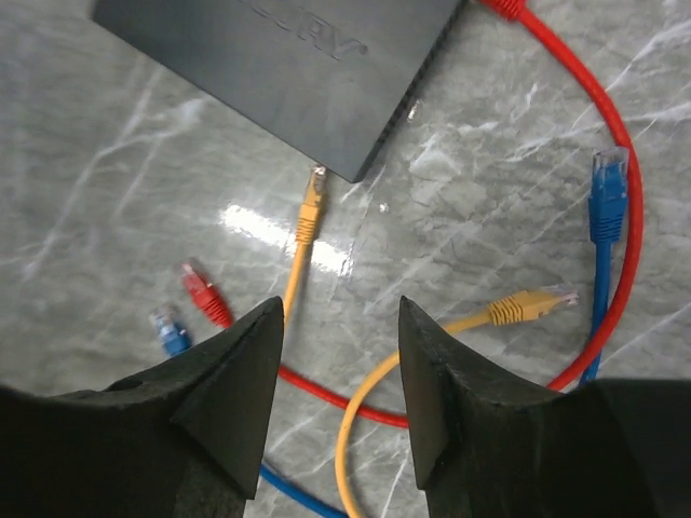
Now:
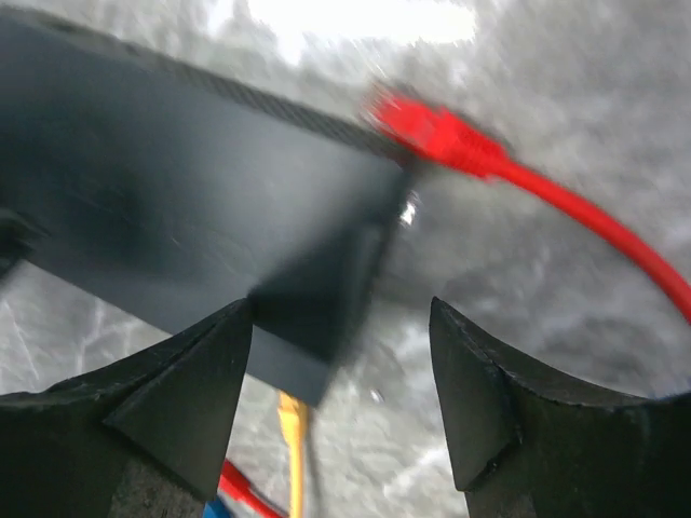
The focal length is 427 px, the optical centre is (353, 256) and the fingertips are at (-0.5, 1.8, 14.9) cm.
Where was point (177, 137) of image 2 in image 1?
out of view
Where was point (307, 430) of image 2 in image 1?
[313, 241]
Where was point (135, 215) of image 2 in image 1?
out of view
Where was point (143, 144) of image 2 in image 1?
out of view
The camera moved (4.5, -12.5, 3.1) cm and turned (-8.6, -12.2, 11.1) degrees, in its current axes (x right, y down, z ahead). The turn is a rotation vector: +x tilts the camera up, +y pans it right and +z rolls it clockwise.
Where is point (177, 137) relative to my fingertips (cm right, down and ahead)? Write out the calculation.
In image 1: out of view, so can't triangulate
Depth ≈ 13.3 cm
Right of the camera = (x - centre x) · depth / focal length = (177 - 353) · 13.3 / 427 = -5.5 cm
Down from the camera = (y - centre y) · depth / focal length = (137 - 256) · 13.3 / 427 = -3.7 cm
Offset = (right, down, depth) - fingertips = (-5.5, -3.7, 13.3) - (-0.5, 1.8, 14.9) = (-5.0, -5.5, -1.6) cm
Between the fingers? no
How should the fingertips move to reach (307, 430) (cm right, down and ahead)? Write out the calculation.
In image 1: (313, 241)
Lens distortion: small
With the camera's turn undone = (313, 241) rotated by (8.6, 12.2, -11.1) degrees = (395, 175)
Disparity in y = 175 - 430 = -255 px
Pixels from centre = 175 - 256 = -81 px
Depth = (focal length · move down - pixels from centre · move ahead) / disparity = (427 · (-12.5) - (-81) · 3.1) / (-255) = (-5337.5 - (-251.1)) / (-255) = -5086.4 / (-255) = 19.9 cm
Right of the camera = (x - centre x) · depth / focal length = (307 - 353) · 19.9 / 427 = -2.1 cm
Down from the camera = (y - centre y) · depth / focal length = (430 - 256) · 19.9 / 427 = 8.1 cm
Offset = (right, down, depth) - fingertips = (-2.1, 8.1, 19.9) - (-0.5, 1.8, 14.9) = (-1.6, 6.3, 5.0) cm
Between the fingers? no
